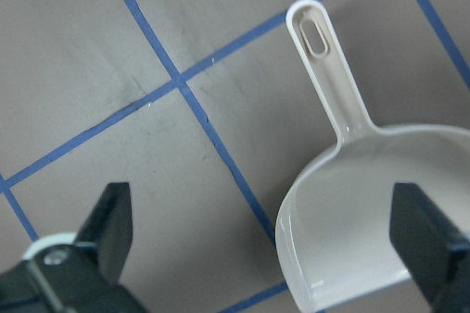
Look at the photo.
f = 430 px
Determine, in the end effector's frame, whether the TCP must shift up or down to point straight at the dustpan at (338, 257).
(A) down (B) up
(A)
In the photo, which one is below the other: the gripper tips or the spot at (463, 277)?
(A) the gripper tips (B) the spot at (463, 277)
(B)
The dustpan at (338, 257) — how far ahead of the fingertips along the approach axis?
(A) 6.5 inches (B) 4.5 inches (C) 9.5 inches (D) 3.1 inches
(C)
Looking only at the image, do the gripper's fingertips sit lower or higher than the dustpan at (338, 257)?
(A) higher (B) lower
(A)
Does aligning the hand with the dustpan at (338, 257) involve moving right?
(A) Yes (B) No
(A)
